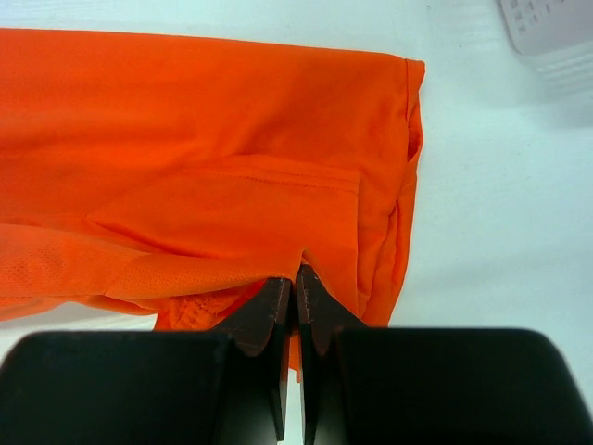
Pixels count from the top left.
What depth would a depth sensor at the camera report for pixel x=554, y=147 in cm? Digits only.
29.8
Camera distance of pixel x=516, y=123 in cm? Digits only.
29.2
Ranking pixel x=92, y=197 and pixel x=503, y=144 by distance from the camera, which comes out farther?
pixel x=503, y=144
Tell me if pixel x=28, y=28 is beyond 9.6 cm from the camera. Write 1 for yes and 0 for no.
1
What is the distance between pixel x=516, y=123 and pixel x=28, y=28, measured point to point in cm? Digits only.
35.7
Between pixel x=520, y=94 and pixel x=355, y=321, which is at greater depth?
pixel x=520, y=94
